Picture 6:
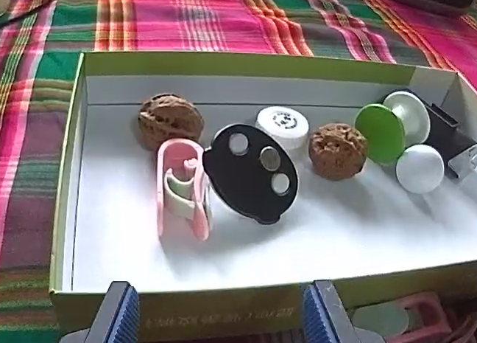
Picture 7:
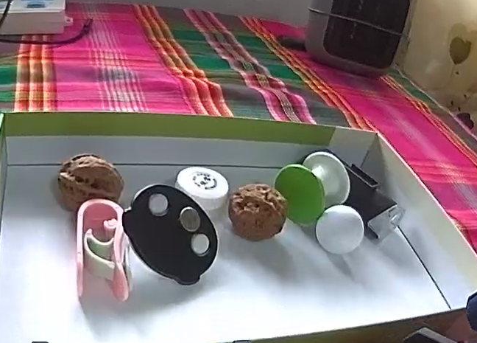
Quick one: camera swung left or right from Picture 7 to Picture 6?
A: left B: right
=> A
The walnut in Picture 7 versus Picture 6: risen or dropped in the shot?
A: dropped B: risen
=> A
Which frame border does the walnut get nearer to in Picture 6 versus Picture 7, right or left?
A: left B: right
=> B
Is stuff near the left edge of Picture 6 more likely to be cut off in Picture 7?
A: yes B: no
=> A
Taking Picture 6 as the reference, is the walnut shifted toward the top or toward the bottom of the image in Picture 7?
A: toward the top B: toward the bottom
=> B
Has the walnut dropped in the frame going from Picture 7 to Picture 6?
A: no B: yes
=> A
